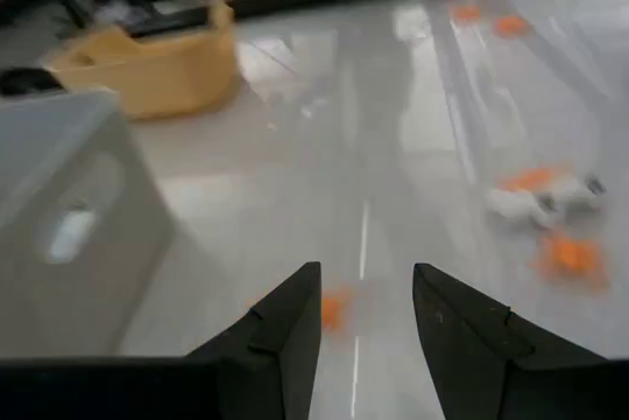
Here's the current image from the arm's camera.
(1) distance from fingertips to the grey tray at column 39, row 233?
Solution: Roughly 4.8 inches
